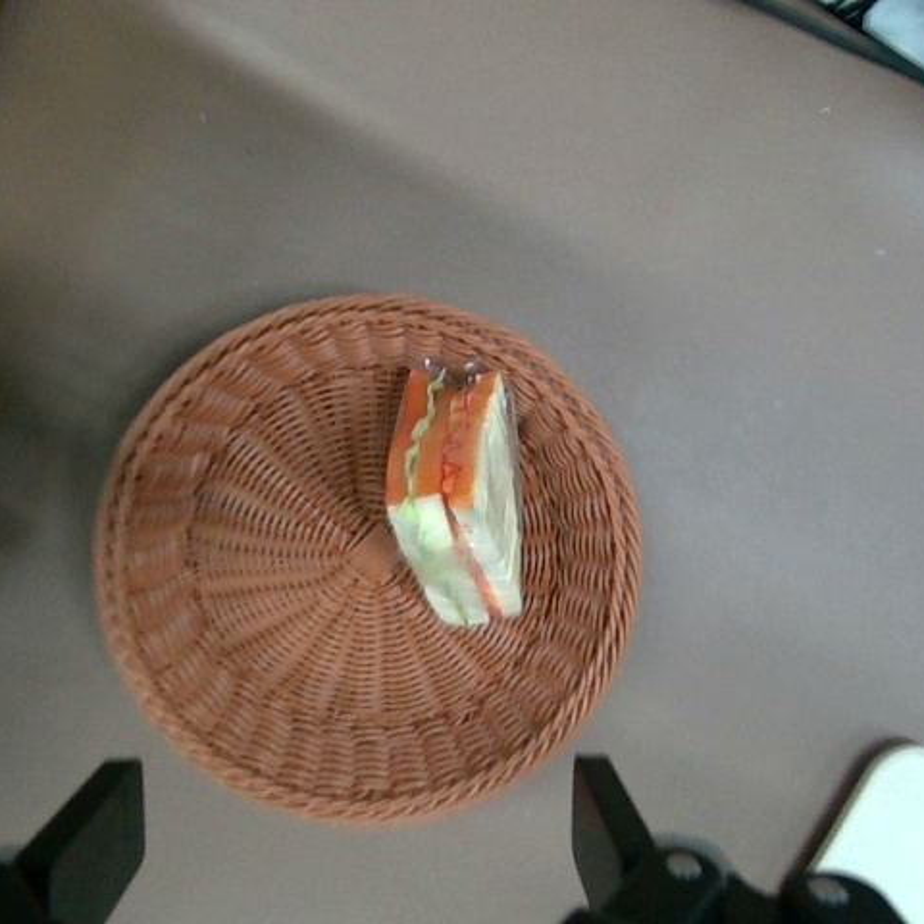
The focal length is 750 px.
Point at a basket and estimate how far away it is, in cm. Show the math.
Pixel: (276, 636)
Endpoints: (95, 558), (640, 558)
Apparent size = 640 - 95 = 545 px
Real size ≈ 29.3 cm
Distance from the camera = focal length · real size / apparent size = 750 · 29.3 / 545 = 40.3 cm
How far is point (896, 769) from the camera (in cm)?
50.4
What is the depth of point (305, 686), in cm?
44.7
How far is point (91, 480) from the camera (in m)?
0.43
